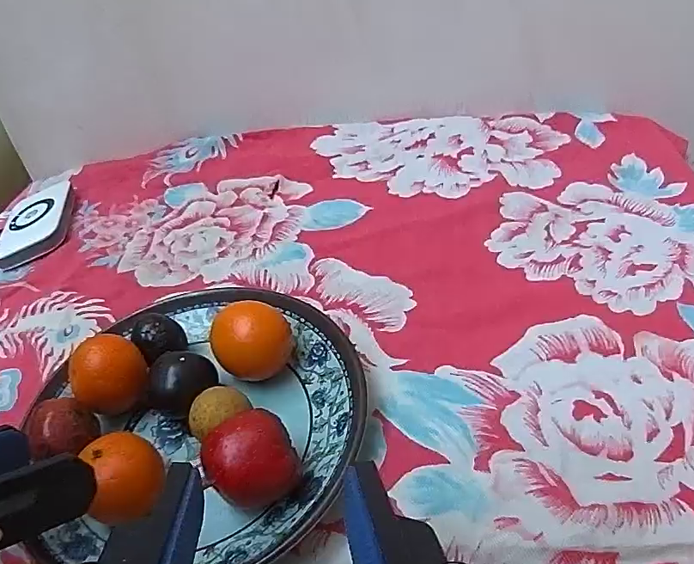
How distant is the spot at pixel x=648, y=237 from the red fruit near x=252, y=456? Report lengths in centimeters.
Approx. 22.5 centimeters.
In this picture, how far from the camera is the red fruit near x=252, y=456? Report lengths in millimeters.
Approx. 149 millimeters.
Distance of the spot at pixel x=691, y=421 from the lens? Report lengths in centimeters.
Approx. 16.1 centimeters.
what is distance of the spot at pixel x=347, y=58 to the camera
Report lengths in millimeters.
Approx. 363 millimeters.
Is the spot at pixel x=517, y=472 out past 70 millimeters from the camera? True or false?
True.
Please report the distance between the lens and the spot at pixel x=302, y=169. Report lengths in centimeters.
Approx. 34.9 centimeters.
